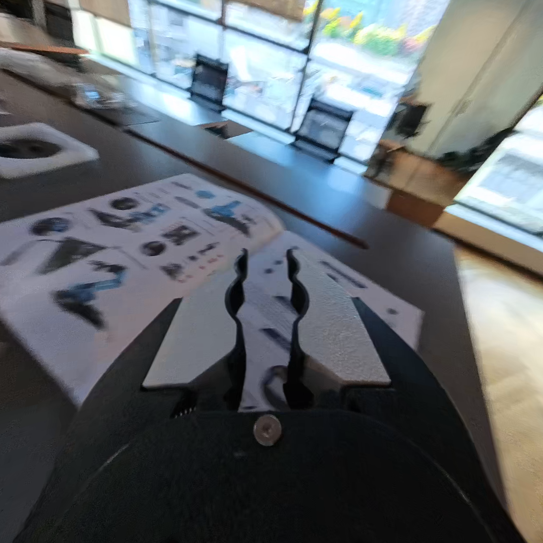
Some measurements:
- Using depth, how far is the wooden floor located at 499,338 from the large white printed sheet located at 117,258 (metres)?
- 2.62 m.
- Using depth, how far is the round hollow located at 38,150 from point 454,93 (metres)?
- 2.78 m.
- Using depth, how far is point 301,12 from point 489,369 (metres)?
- 3.85 m.
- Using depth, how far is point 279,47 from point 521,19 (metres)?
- 2.26 m.
